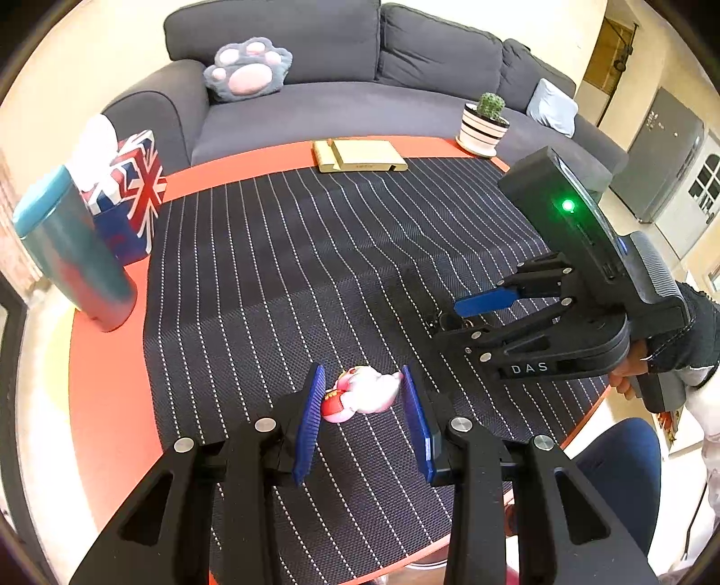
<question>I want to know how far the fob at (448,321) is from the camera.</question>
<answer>0.239 m</answer>
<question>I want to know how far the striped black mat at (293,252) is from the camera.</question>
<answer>0.261 m</answer>
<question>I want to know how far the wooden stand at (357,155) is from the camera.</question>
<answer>0.353 m</answer>
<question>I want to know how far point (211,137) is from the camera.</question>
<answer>0.469 m</answer>
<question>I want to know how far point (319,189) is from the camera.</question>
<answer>0.321 m</answer>
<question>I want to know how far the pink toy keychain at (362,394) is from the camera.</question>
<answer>0.109 m</answer>
